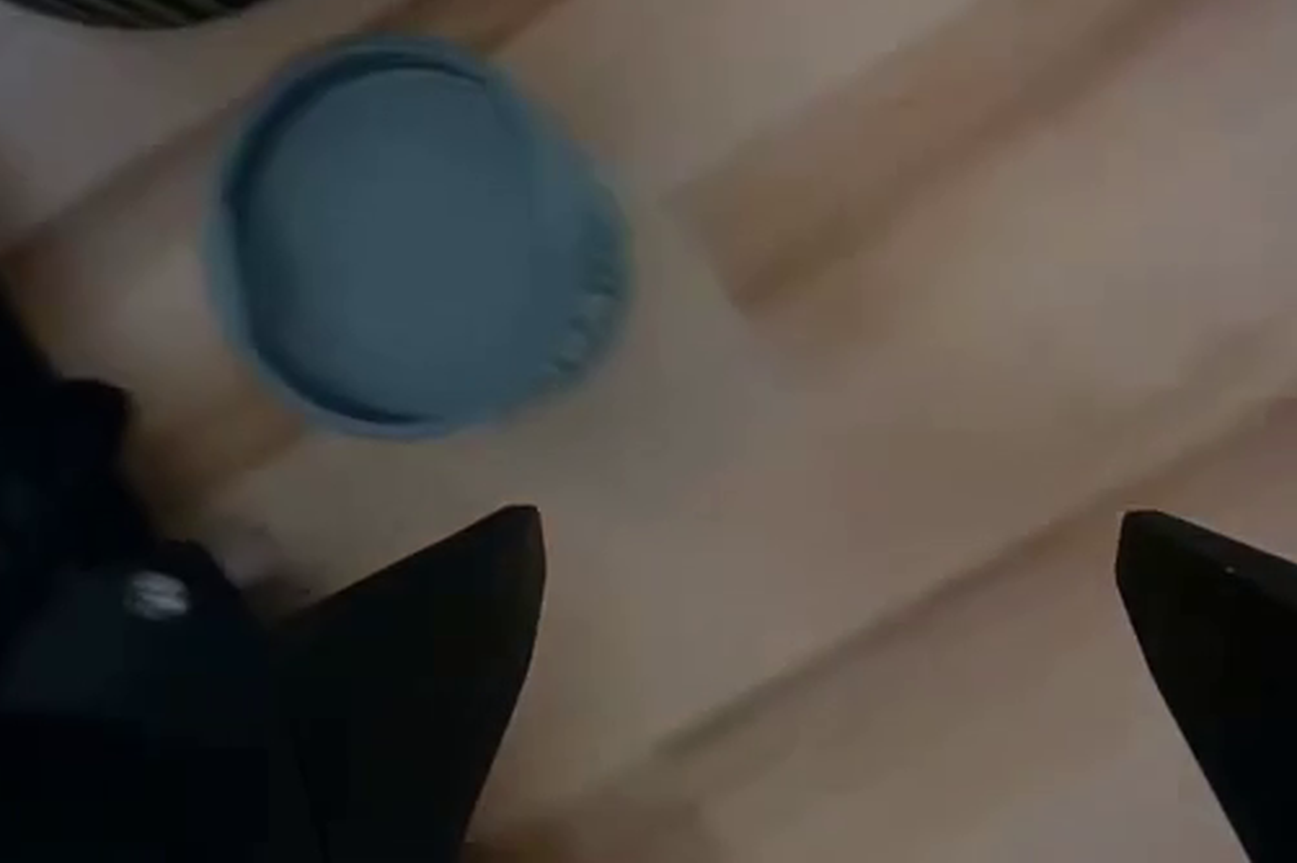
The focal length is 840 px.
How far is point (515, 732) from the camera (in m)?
0.18
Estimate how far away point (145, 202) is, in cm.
16.6
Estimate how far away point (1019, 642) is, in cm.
17.2
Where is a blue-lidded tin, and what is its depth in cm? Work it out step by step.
Pixel: (417, 239)
Endpoints: (279, 378), (542, 115)
Span in the image = √((542 − 279)² + (378 − 115)²) = 372 px
Actual span ≈ 6.2 cm
Distance from the camera = focal length × actual span / span in the image = 840 × 6.2 / 372 = 14.0 cm
